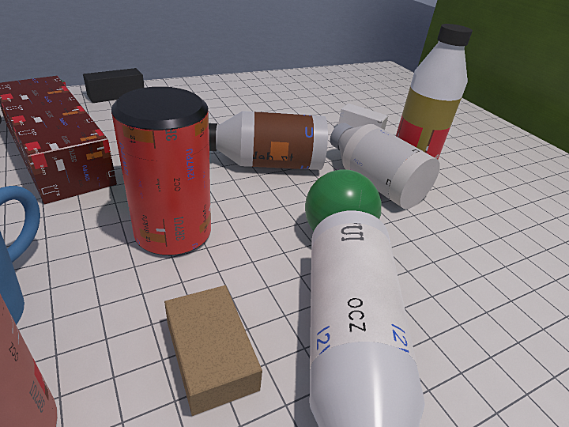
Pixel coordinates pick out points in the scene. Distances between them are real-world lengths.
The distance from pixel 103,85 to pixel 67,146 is 22.1 cm.
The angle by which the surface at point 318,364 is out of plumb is 24°.
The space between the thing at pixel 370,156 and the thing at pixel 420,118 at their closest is 1.5 cm.
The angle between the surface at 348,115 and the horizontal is 89°.
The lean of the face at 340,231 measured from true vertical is 63°.
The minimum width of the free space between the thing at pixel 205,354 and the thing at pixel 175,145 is 6.1 cm.
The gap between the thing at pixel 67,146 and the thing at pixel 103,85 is 4.5 cm.
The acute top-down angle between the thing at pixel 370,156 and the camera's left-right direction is 53°.
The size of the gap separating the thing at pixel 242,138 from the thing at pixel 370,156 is 1.2 cm.
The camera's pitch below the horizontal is 38°.
